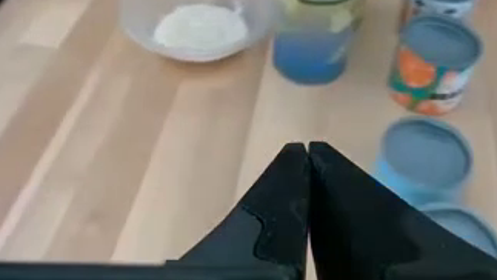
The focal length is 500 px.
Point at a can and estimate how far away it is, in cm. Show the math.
Location: (439, 51)
Opposite edges: (395, 52), (470, 77)
Span in the image = √((470 − 395)² + (77 − 52)²) = 79 px
Physical span ≈ 5.9 cm
Depth = focal length × physical span ÷ span in the image = 500 × 5.9 ÷ 79 = 37.3 cm
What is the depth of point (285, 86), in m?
0.437
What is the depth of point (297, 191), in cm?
8.0
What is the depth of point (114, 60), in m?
0.518
